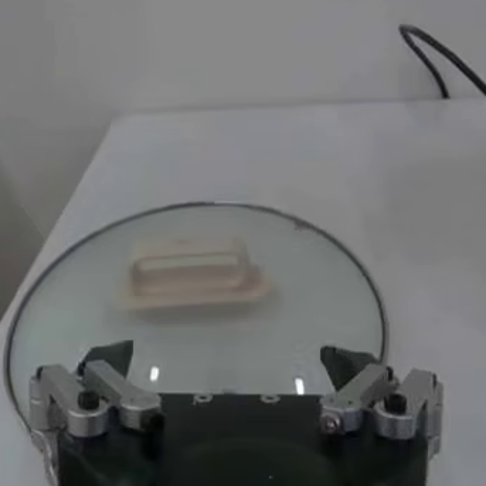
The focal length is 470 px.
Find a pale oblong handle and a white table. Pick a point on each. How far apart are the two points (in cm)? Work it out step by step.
Pale oblong handle: at (187, 277), depth ≈ 32.7 cm
White table: at (428, 231), depth ≈ 41.5 cm
Offset across the image ≈ 21.5 cm
Depth offset = 41.5 - 32.7 = 8.8 cm
Distance = √(offset across the image² + depth offset²) = √(21.5² + 8.8²) = 23.2 cm
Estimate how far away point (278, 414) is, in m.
0.150
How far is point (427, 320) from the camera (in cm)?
33.7
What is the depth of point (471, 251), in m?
0.390
